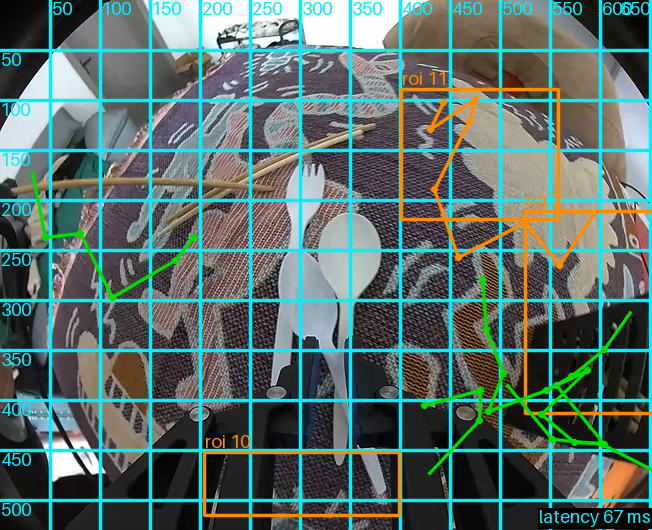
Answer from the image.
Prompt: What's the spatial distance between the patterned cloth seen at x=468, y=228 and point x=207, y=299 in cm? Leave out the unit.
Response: 19.2

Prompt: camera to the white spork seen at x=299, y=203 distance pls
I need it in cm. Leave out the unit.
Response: 17.0

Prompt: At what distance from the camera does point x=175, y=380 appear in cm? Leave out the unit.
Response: 14.6

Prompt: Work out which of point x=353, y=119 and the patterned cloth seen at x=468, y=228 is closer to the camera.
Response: patterned cloth seen at x=468, y=228

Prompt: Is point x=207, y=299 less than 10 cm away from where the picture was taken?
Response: no

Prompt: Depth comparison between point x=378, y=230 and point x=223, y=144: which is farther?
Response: point x=223, y=144

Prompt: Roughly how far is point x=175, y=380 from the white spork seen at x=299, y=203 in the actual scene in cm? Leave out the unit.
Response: 15.7

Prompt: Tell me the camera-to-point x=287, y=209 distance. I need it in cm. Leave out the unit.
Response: 17.0

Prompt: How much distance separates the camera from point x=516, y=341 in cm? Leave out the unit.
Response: 13.1

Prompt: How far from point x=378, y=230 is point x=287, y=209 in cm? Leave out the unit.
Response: 6.4

